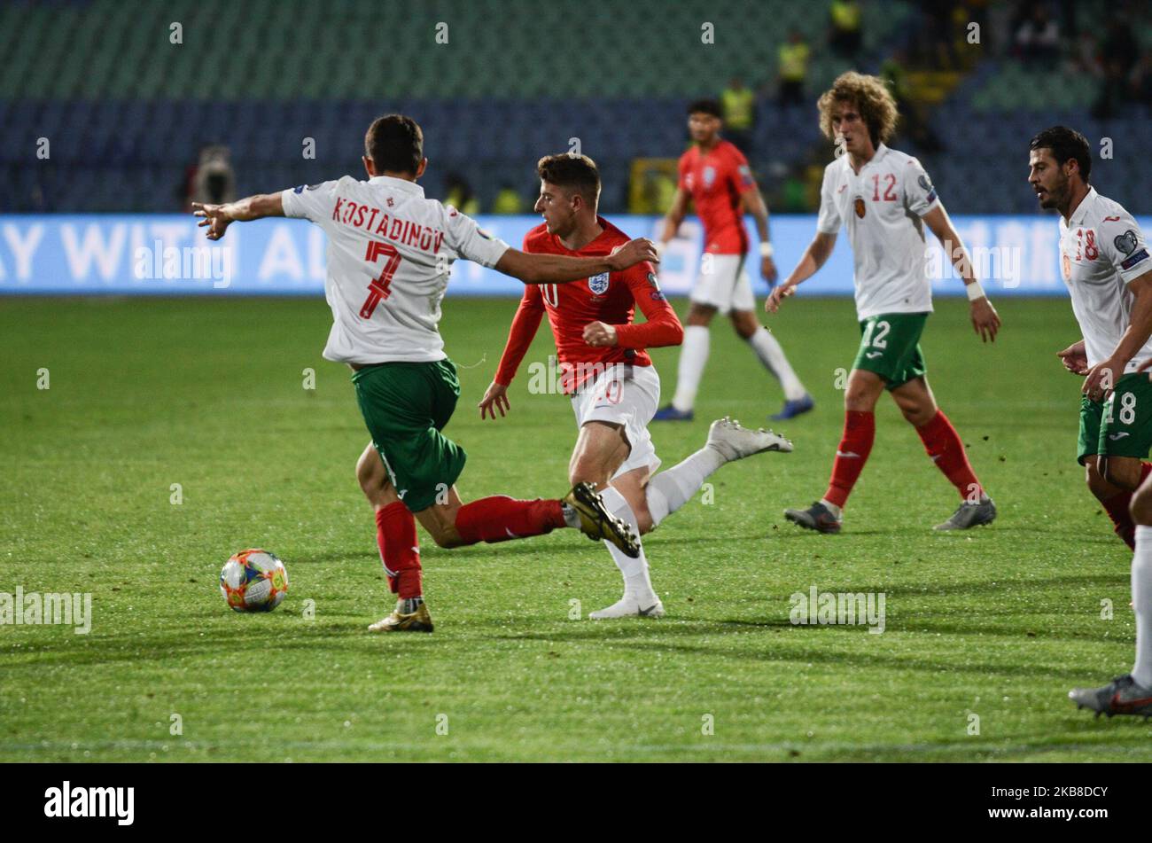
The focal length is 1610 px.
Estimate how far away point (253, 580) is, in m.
6.074
